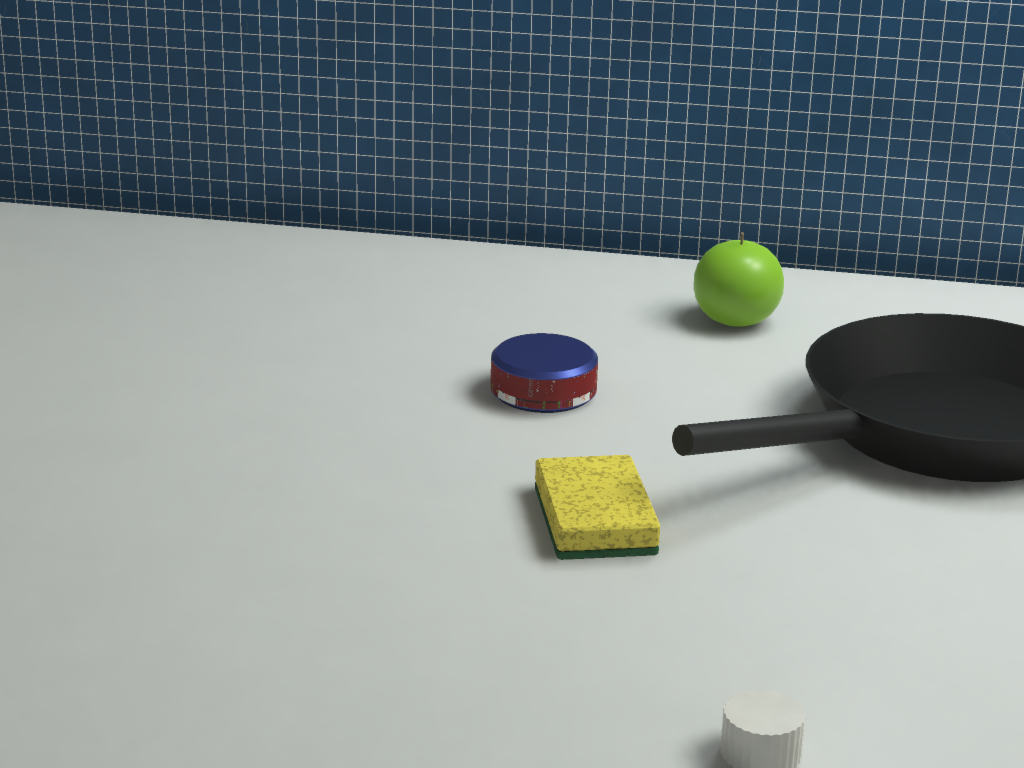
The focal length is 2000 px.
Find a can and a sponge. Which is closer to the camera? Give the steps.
Can: pixel (544, 372), depth ≈ 155.2 cm
Sponge: pixel (596, 507), depth ≈ 137.5 cm
Comparison: 137.5 < 155.2
Answer: sponge
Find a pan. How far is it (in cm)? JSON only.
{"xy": [907, 390], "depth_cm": 161.1}
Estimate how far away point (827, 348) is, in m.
1.60
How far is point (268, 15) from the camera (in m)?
1.89
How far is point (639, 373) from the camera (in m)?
1.64
